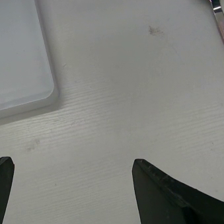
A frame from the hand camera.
1. Please estimate how far the spot at pixel column 66, row 76 lies from the spot at pixel column 22, row 211. Give it in cm. Roughly is fine. Answer in a sentence.
Measured point to point, the spot at pixel column 66, row 76 and the spot at pixel column 22, row 211 are 19 cm apart.
2. How far would I have to move to get from the spot at pixel column 42, row 112 to the spot at pixel column 169, row 79 in a straight line (cm)? Roughly is fine. Answer in a sentence.
The real-world distance between the spot at pixel column 42, row 112 and the spot at pixel column 169, row 79 is approximately 18 cm.
3. What depth would a depth sensor at the camera report for the spot at pixel column 66, row 76 (cm)? Roughly is fine. Answer in a sentence.
The distance between the camera and the spot at pixel column 66, row 76 comes out to 36 cm.
4. Depth reading at the spot at pixel column 42, row 112 (cm)? Roughly is fine. Answer in a sentence.
From the lens, the spot at pixel column 42, row 112 is about 35 cm away.
5. What is the true 3D distance from the spot at pixel column 96, row 176 to the spot at pixel column 26, row 45 (cm)? Roughly is fine. Answer in a sentence.
The spot at pixel column 26, row 45 lies at a distance from the spot at pixel column 96, row 176 of about 21 cm.
